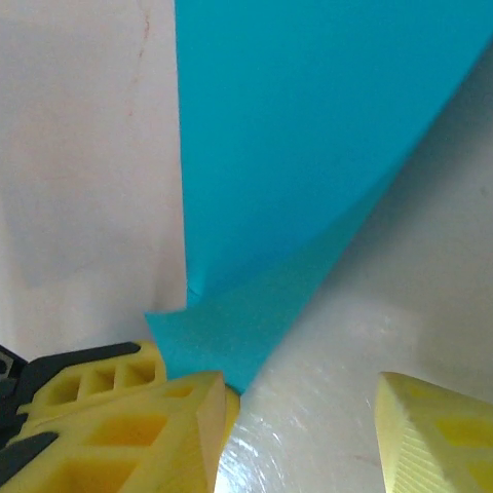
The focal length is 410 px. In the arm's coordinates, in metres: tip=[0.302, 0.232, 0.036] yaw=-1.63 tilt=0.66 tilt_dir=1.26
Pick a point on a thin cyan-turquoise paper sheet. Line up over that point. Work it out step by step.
Thin cyan-turquoise paper sheet: pixel (309, 98)
Going straight down, the gripper lands at: (350, 347)
Offset right in the picture: about -0.014 m
Offset up in the picture: about 0.064 m
Picture right, in the arm's axes = (cos(yaw), sin(yaw)) = (cos(-1.63), sin(-1.63)) = (-0.059, -0.998)
Picture up, in the arm's axes = (-sin(yaw), cos(yaw)) = (0.998, -0.059)
Move = offset right * picture right + offset up * picture up = -0.014 * (-0.059, -0.998) + 0.064 * (0.998, -0.059) = (0.065, 0.010) m
Target = tip + move = (0.302, 0.232) + (0.065, 0.010) = (0.367, 0.242) m
Length of the move = sqrt(0.065^2 + 0.010^2) = 0.066 m
Lined up to begin with (within 0.02 m)? 0.066 >= 0.02, so no
